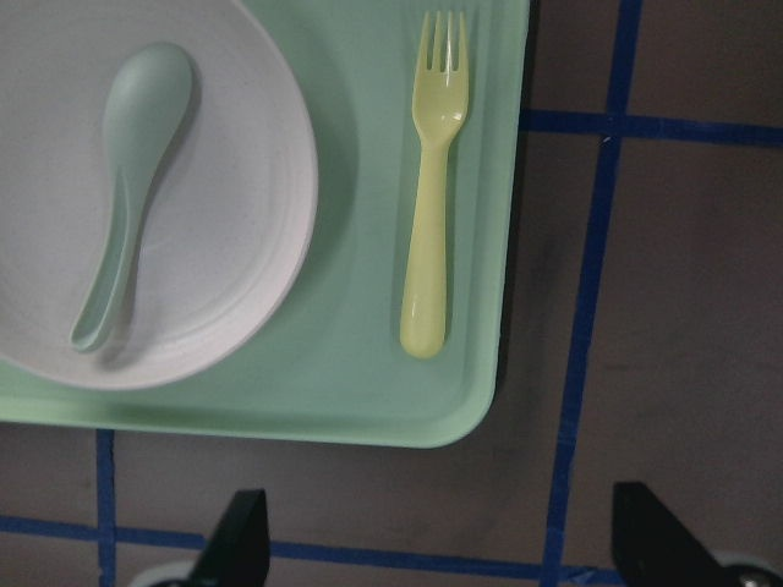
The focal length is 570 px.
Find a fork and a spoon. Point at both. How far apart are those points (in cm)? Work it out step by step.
Fork: at (442, 78), depth ≈ 25.9 cm
Spoon: at (151, 91), depth ≈ 25.7 cm
Gap in the image plane ≈ 13.2 cm
Depth gap = 25.9 - 25.7 = 0.2 cm
Distance = sqrt(gap in the image plane^2 + depth gap^2) = sqrt(13.2^2 + 0.2^2) = 13.2 cm
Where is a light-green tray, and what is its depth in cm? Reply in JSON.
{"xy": [324, 373], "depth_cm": 29.1}
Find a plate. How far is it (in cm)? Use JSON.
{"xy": [235, 196], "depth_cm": 27.2}
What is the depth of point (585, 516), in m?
0.30
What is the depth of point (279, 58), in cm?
25.4
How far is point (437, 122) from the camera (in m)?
0.26
